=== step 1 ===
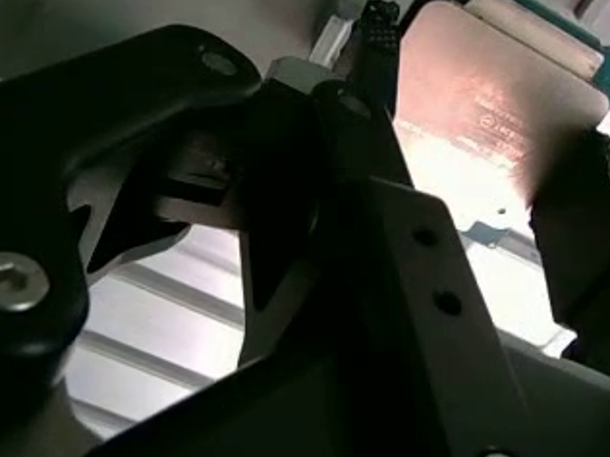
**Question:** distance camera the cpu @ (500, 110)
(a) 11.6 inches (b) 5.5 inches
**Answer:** b

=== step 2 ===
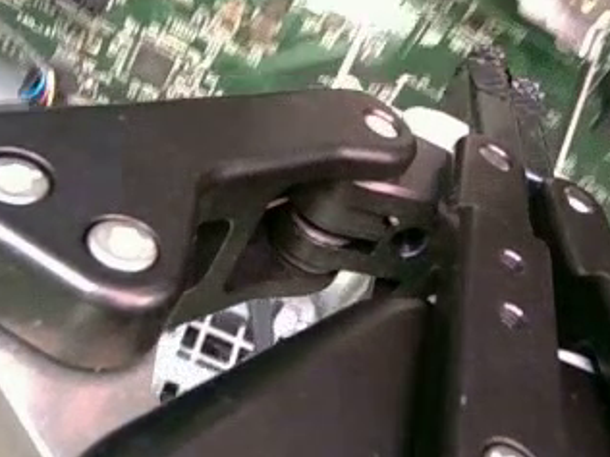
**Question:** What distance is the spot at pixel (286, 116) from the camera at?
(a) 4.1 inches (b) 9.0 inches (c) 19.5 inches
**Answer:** a

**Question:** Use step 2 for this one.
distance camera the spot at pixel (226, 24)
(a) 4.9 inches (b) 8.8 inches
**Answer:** b

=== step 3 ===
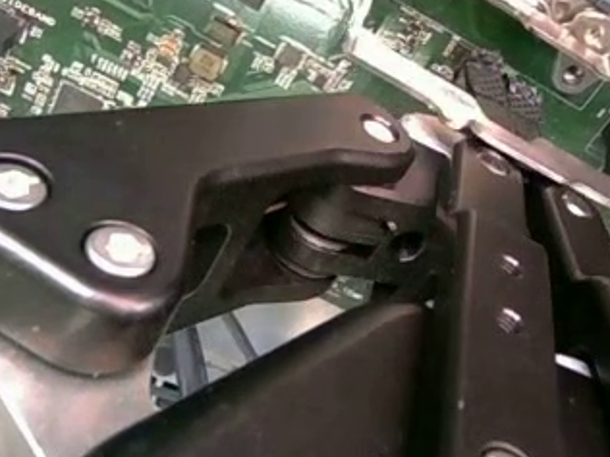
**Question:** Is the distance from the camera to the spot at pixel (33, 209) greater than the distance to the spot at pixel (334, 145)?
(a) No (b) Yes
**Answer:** a

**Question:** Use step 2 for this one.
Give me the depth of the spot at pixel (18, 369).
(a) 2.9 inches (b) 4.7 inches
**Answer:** a

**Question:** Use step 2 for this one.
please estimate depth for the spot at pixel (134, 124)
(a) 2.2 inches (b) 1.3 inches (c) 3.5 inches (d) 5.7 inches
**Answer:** c

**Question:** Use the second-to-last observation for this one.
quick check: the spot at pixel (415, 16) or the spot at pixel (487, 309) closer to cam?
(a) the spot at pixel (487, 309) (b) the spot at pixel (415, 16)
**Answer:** a

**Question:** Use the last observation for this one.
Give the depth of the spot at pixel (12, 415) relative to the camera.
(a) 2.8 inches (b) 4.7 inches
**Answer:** a

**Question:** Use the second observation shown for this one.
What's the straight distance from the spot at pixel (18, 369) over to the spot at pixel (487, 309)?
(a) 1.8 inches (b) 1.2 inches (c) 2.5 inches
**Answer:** a

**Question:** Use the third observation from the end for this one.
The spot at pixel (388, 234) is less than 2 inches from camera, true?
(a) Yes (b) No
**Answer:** b

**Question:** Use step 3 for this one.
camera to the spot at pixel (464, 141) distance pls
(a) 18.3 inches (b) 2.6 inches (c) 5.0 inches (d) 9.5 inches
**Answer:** c

